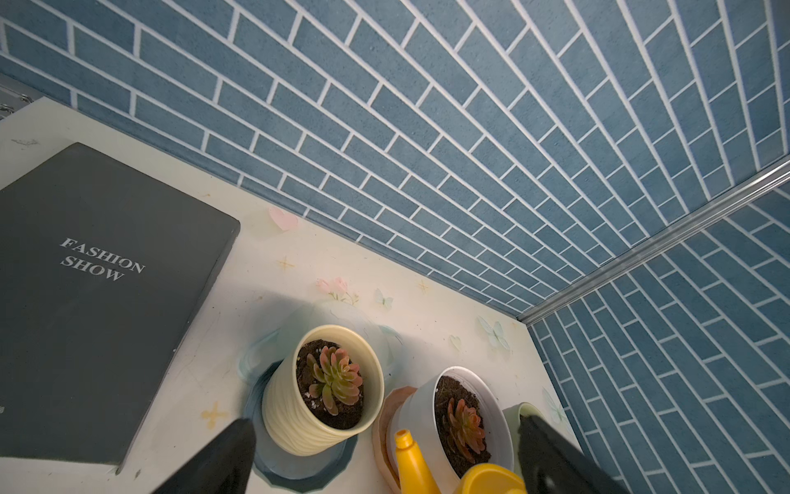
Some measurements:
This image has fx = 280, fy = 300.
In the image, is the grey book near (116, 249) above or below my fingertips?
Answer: Above.
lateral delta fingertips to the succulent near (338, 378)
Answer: Left by 4.9 cm.
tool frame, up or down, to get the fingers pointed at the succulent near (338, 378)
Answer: Down.
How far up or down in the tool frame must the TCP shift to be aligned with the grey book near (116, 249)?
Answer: Down by 2.9 cm.
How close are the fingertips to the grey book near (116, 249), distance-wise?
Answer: 34.2 cm.
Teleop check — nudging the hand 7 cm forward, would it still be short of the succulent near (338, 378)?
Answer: Yes.
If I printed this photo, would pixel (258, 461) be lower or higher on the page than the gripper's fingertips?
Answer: Lower.
